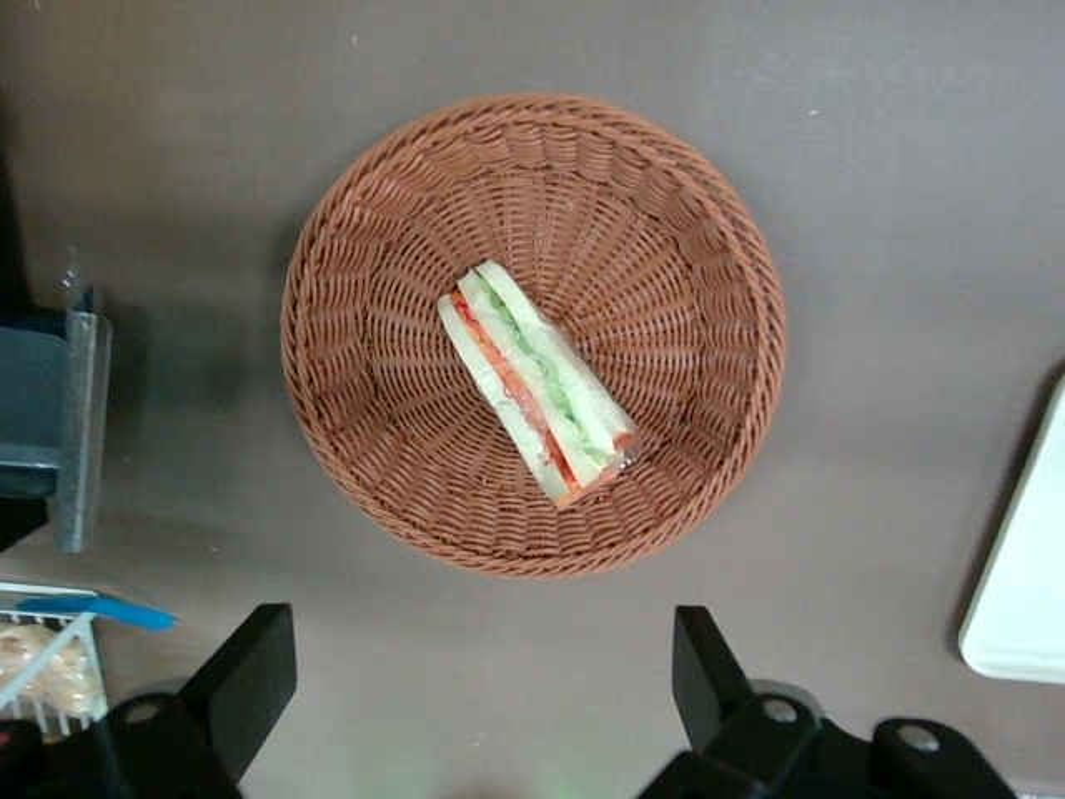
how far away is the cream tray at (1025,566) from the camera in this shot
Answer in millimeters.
From where the picture was taken, the cream tray at (1025,566) is about 468 mm away.
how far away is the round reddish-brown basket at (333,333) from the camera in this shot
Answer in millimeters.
From where the picture was taken, the round reddish-brown basket at (333,333) is about 401 mm away.
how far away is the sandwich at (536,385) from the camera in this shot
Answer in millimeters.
From where the picture was taken, the sandwich at (536,385) is about 339 mm away.
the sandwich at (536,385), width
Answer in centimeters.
The sandwich at (536,385) is approximately 5.3 cm in width.
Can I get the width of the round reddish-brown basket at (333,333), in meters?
Measured across, the round reddish-brown basket at (333,333) comes to 0.291 m.
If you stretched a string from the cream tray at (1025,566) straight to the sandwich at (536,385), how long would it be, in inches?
The cream tray at (1025,566) and the sandwich at (536,385) sit about 15.8 in from each other.
